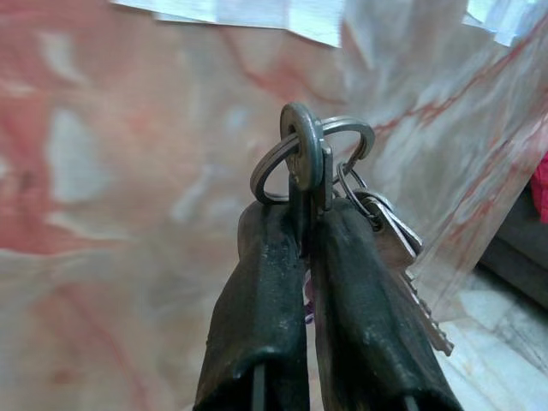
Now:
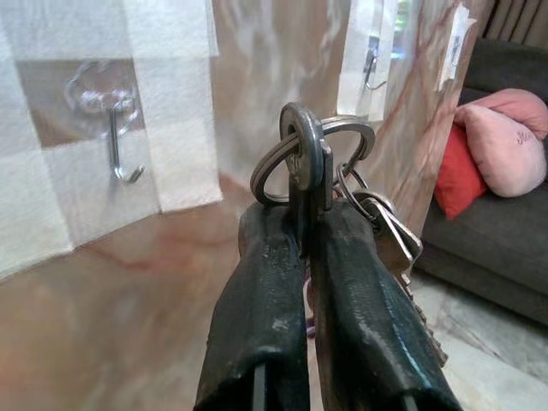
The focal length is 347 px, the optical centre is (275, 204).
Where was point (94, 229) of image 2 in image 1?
[228, 11]
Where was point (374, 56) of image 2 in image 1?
out of view
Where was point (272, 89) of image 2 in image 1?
out of view
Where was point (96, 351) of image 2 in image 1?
[200, 142]
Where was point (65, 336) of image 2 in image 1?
[182, 110]
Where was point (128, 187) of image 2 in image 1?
out of view
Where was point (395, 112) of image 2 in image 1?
[528, 42]
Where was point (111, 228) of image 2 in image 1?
[241, 18]
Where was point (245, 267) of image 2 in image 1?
on the gripper
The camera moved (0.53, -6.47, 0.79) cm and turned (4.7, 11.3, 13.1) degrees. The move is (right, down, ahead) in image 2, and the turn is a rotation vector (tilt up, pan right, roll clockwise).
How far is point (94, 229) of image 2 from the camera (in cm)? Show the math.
In image 1: (228, 11)
Lens distortion: small
Without the rotation = (228, 11) rotated by (-4.7, -11.3, -13.1) degrees = (118, 60)
Parallax in y = 60 − 229 = -169 px
Pixels from centre = 60 − 204 = -144 px
Depth = (focal length × move down − pixels from centre × move ahead) / parallax = (347 × (-6.47) − (-144) × 0.79) / (-169) = (-2245.09 − (-113.76)) / (-169) = -2131.33 / (-169) = 12.6 cm
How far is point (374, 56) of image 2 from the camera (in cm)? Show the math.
In image 1: out of view, so can't triangulate
Depth by eye ≈ 26.0 cm
